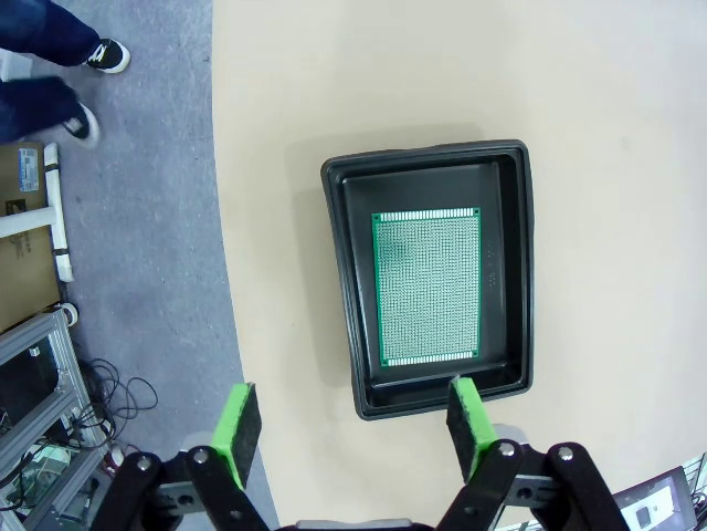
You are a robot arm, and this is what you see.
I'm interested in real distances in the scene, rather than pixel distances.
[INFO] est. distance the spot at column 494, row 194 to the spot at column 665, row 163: 18.4 cm.
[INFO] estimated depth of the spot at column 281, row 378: 31.1 cm.
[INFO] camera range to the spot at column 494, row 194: 27.4 cm.
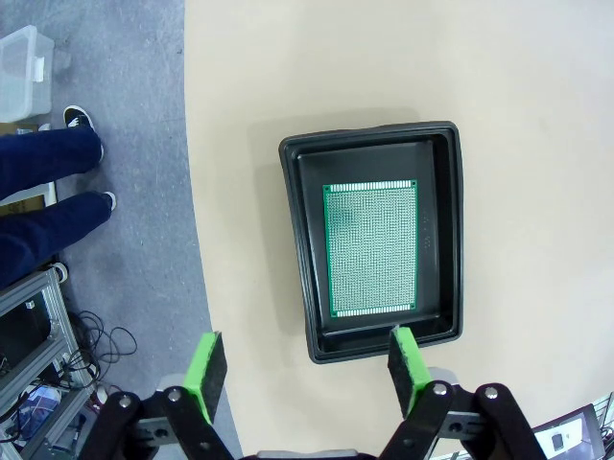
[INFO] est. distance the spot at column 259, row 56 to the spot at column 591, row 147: 34.9 cm.
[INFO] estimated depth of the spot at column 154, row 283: 121.1 cm.
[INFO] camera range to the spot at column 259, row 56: 25.3 cm.
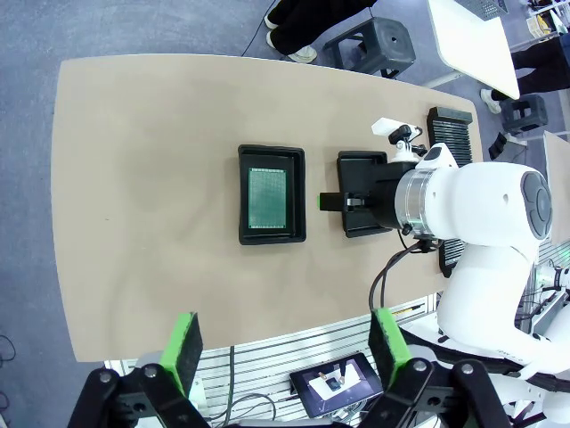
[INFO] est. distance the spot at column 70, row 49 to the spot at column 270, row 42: 103.8 cm.
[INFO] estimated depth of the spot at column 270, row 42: 154.0 cm.
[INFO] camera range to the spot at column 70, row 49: 113.7 cm.
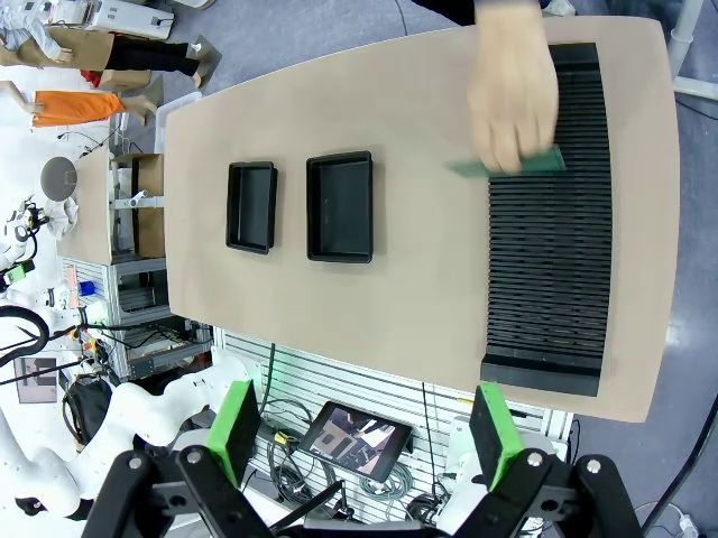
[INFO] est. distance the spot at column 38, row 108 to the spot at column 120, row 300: 143.2 cm.
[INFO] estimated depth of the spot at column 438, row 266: 63.5 cm.
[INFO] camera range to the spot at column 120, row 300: 230.3 cm.
